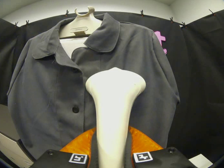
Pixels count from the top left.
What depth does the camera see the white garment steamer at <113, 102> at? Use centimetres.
around 13.0 cm
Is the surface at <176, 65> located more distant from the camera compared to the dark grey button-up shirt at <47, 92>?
yes
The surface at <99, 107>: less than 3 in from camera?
no
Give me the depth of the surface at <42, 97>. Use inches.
around 8.6 in
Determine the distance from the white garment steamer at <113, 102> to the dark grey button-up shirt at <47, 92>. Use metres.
around 0.179 m
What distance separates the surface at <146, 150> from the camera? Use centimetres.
around 7.5 cm
